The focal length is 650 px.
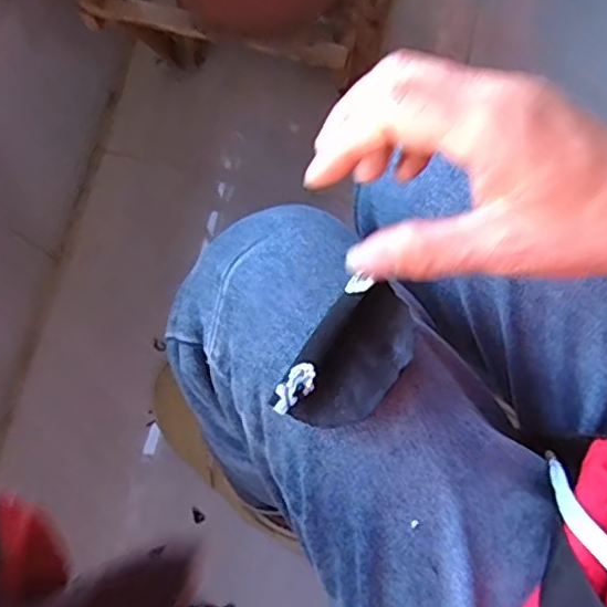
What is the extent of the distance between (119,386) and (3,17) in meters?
0.425

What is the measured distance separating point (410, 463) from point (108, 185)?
25.09 inches

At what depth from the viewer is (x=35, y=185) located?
75.7cm

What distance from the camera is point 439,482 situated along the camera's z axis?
1.039 ft

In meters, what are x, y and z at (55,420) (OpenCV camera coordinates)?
(-0.295, 0.140, 0.785)

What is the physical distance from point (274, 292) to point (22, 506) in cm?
15.2

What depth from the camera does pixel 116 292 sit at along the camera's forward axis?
837 mm

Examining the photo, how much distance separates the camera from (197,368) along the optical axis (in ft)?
1.183

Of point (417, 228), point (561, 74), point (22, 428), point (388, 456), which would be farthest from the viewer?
point (561, 74)

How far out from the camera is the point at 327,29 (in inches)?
23.41

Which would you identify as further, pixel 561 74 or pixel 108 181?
pixel 561 74

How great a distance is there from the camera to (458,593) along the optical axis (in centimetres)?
30.9

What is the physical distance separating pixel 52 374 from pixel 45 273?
0.123 meters

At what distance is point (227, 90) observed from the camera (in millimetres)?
882

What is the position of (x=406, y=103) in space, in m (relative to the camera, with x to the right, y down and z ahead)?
(0.036, -0.069, 0.225)

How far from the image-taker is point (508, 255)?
23.1cm

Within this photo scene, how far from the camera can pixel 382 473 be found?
31.3 cm

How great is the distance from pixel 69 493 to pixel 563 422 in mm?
582

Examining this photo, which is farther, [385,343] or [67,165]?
[67,165]

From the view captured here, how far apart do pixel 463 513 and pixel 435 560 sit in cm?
2.6

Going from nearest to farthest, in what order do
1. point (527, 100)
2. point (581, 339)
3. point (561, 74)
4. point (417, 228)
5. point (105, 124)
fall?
point (527, 100) → point (417, 228) → point (581, 339) → point (105, 124) → point (561, 74)

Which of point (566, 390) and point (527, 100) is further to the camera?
point (566, 390)

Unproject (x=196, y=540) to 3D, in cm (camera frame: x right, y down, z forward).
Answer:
(-12.0, 26.5, 73.2)
